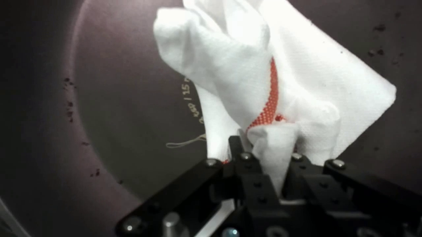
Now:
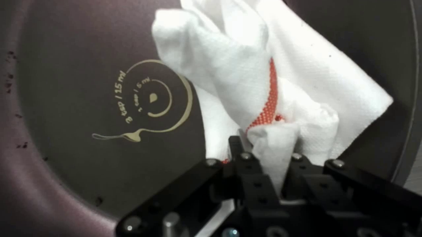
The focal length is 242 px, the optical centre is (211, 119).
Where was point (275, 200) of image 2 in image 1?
on the gripper
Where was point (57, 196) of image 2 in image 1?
hidden
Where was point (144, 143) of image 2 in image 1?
hidden
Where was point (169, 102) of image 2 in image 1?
hidden
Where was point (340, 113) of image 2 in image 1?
moved
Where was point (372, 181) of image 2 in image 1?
on the gripper
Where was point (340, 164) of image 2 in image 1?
on the gripper
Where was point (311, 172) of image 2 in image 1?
on the gripper
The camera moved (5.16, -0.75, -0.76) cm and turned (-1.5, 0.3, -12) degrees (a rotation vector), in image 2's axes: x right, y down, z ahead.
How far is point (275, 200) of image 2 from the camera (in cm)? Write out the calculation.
In image 1: it moves with the camera, so can't triangulate
Depth by eye ≈ 8.6 cm
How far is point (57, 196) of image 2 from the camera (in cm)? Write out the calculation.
In image 1: hidden, so can't triangulate
Depth by eye ≈ 20.3 cm
